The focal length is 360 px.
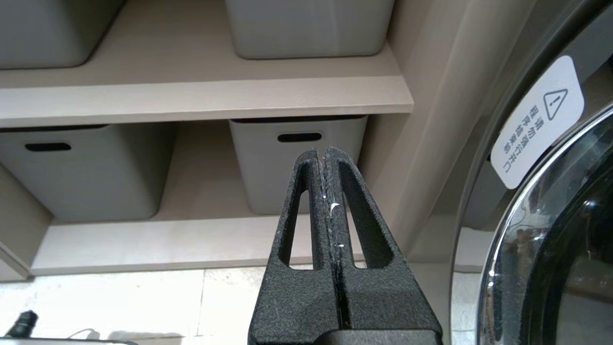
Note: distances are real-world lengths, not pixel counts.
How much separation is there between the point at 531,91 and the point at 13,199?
0.839 m

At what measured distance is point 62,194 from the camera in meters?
0.689

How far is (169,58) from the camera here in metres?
0.525

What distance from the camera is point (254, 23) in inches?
18.72

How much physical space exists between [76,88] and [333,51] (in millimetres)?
364

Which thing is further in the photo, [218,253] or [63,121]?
[218,253]

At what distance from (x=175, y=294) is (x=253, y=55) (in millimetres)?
508

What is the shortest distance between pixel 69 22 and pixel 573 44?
55.7 cm

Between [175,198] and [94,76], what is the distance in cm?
39.5

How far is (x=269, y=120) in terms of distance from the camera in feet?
1.936

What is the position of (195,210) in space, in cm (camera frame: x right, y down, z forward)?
(-25.8, 9.0, 81.2)

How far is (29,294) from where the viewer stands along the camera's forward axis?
0.702 meters

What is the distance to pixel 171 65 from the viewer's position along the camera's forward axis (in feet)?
1.680

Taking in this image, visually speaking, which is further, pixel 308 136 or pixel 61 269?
pixel 61 269

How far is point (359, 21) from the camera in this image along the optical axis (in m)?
0.482

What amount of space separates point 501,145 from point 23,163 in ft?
2.425

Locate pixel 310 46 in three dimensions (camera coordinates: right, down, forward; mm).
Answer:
(5, -179, 507)

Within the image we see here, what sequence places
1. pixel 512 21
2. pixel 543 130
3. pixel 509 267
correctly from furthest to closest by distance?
pixel 512 21 > pixel 509 267 > pixel 543 130

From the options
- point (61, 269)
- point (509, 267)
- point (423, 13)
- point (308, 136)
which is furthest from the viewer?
point (61, 269)

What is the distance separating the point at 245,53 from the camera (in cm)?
51.0

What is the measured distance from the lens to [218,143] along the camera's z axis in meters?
0.955

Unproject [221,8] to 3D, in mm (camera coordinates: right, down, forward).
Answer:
(-154, -297, 633)

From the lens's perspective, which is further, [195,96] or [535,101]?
[195,96]
